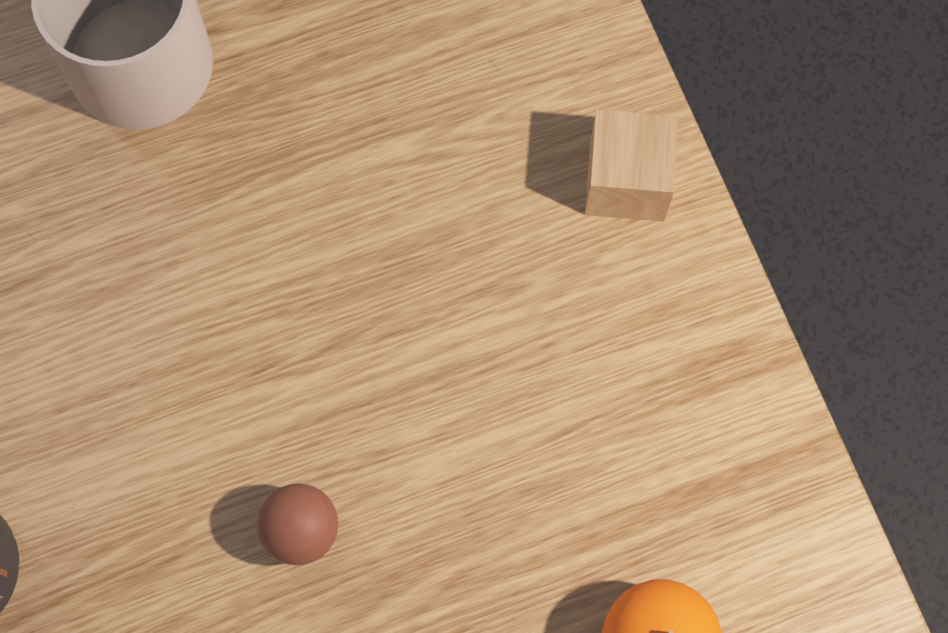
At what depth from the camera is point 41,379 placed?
0.87m

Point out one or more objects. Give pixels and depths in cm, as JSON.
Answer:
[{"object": "cube", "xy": [631, 165], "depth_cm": 86.0}]

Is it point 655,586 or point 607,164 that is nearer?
point 655,586

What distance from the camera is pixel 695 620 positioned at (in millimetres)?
781

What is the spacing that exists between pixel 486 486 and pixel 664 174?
19.4 centimetres

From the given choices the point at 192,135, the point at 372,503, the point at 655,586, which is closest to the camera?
the point at 655,586

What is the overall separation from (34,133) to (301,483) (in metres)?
0.27

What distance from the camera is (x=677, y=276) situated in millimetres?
889

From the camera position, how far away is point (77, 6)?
907 mm

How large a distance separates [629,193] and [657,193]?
0.050ft

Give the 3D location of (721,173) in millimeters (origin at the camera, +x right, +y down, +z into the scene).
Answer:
(267, -155, 1705)

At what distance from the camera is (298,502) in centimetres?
80.9

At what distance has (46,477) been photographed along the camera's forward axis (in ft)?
2.80

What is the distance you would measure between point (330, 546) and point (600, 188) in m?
0.24

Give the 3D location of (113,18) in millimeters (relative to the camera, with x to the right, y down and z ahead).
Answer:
(-212, -175, 930)

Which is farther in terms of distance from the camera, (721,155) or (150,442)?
(721,155)

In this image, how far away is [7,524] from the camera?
2.753 ft

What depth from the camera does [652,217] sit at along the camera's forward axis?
0.89 meters
